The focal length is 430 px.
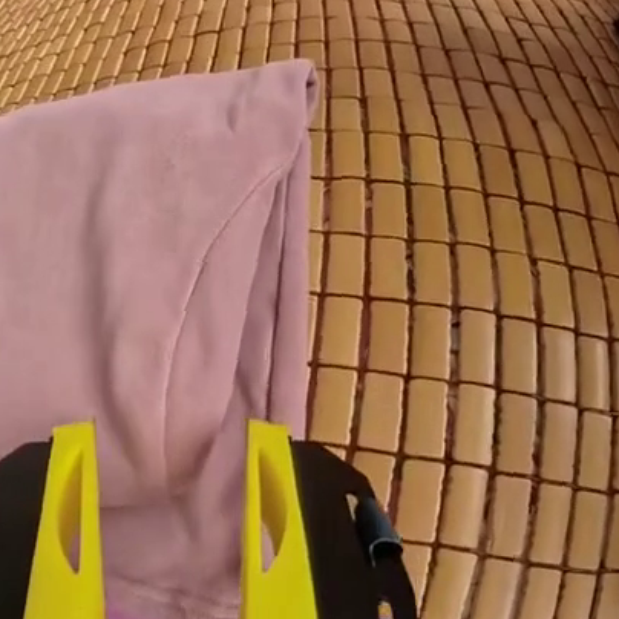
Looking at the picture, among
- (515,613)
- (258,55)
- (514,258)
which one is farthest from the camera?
(258,55)

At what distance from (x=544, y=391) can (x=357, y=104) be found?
0.229m

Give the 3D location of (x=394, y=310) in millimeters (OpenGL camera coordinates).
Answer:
(48, 1, -250)

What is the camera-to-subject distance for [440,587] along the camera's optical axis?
0.619 ft

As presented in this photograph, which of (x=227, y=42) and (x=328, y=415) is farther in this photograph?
(x=227, y=42)

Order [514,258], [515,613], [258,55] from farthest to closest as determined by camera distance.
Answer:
[258,55]
[514,258]
[515,613]

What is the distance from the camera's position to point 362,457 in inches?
8.55

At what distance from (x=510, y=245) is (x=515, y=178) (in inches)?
2.17

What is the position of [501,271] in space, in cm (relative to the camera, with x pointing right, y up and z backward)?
(11.5, 2.6, -25.7)

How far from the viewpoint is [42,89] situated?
39.8cm

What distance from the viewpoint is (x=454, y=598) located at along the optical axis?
0.186 m

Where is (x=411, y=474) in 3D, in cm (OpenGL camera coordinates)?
(5.6, -8.0, -21.3)

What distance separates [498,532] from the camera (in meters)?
0.199

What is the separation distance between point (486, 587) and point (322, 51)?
1.302 feet

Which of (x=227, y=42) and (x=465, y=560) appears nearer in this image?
(x=465, y=560)

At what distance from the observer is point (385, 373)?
9.28 inches

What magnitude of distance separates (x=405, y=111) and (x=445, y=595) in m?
0.308

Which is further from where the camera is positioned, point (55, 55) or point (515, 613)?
point (55, 55)

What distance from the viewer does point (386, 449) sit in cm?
21.8

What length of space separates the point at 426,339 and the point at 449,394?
0.032 m

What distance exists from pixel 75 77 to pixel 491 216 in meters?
0.415

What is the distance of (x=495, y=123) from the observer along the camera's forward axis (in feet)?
1.004

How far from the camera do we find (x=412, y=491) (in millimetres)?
209
